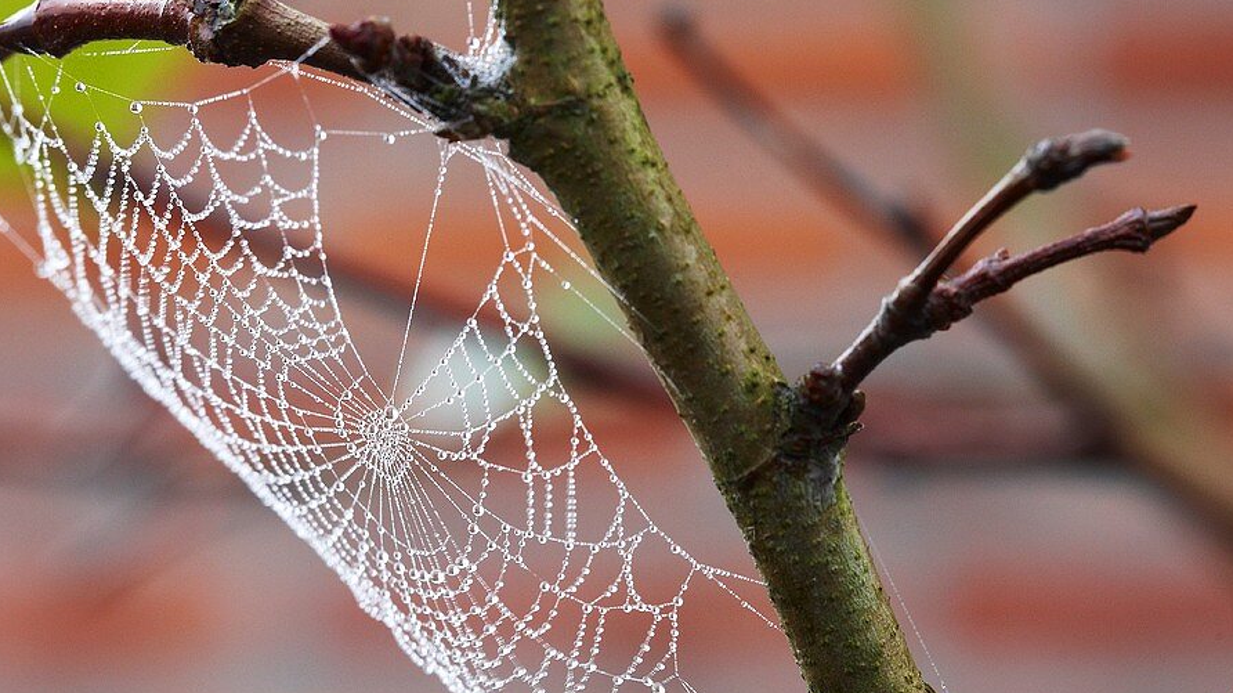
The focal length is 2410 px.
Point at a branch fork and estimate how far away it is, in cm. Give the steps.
Pixel: (977, 281)
Edges: (795, 428), (1127, 154)
Apparent size = sqrt((1127 - 795)**2 + (428 - 154)**2) = 430 px
Physical size ~ 6.5 cm
Distance = focal length * physical size / apparent size = 2410 * 6.5 / 430 = 36.4 cm
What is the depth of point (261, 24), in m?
0.38
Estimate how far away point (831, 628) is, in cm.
38.7
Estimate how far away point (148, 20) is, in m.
0.39
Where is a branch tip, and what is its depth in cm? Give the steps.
Pixel: (1070, 156)
Edges: (1016, 173), (1128, 140)
Apparent size = sqrt((1128 - 1016)**2 + (173 - 140)**2) = 117 px
Physical size ~ 1.6 cm
Distance = focal length * physical size / apparent size = 2410 * 1.6 / 117 = 33.0 cm
